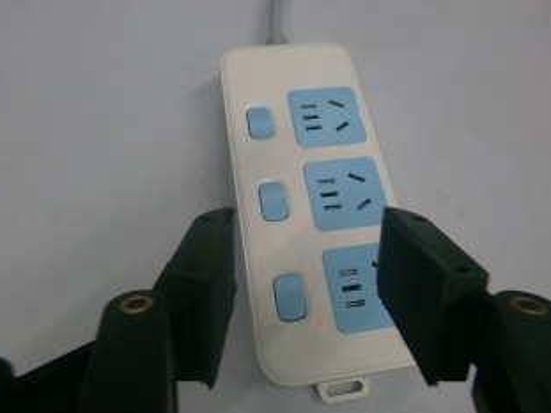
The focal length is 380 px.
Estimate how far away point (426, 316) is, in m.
0.08
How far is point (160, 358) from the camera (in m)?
0.06
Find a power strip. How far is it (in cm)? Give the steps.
Position in the image: (310, 176)
Edge pixels: (295, 44), (341, 400)
Span in pixels = √((341 - 295)² + (400 - 44)²) = 359 px
Physical span ≈ 17.4 cm
Depth = focal length × physical span / span in pixels = 380 × 17.4 / 359 = 18.4 cm
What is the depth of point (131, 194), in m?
0.20
